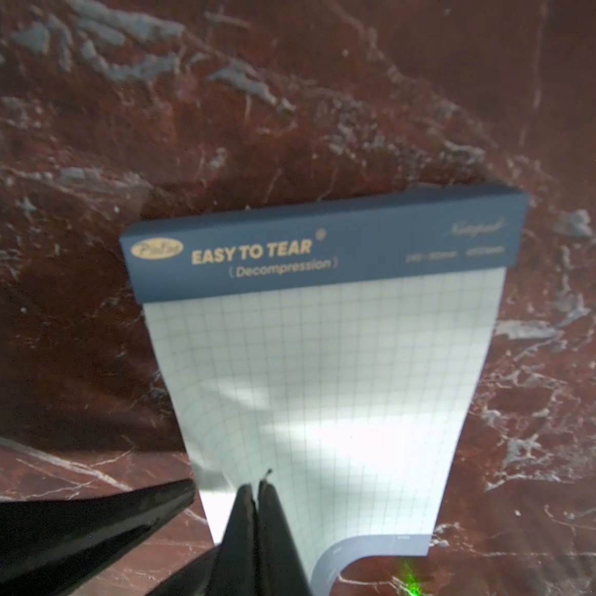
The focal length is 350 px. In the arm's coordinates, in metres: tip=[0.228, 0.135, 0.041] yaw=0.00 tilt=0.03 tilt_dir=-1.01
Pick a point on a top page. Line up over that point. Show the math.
Top page: pixel (324, 385)
Spot straight below the gripper: (255, 412)
Error right in the image ≈ 0.024 m
Error up in the image ≈ 0.012 m
Image right, in the arm's axes = (cos(yaw), sin(yaw)) = (cos(0.00), sin(0.00)) = (1.000, 0.000)
Image up, in the arm's axes = (-sin(yaw), cos(yaw)) = (0.000, 1.000)
Move = error right · image right + error up · image up = 0.024 · (1.000, 0.000) + 0.012 · (0.000, 1.000) = (0.024, 0.012) m
New position = tip + move = (0.228, 0.135) + (0.024, 0.012) = (0.252, 0.147) m
Length of the move = √(0.024² + 0.012²) = 0.027 m
Lined up before moving (within 0.02 m)? 0.027 ≥ 0.02, so no
